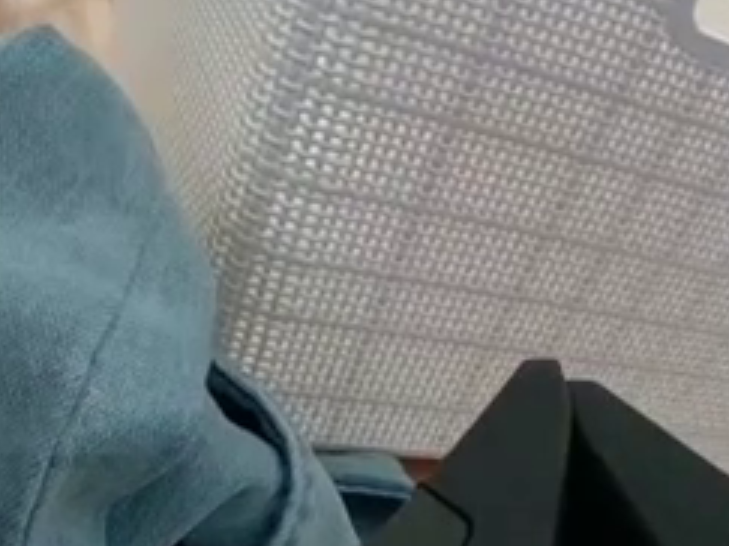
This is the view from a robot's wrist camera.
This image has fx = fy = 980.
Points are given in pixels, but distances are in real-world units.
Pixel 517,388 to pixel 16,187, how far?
12 cm.
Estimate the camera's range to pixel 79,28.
60 cm.
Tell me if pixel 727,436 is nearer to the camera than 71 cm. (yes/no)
Yes.
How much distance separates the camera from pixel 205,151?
29 cm.
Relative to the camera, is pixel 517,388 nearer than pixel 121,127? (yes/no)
Yes.
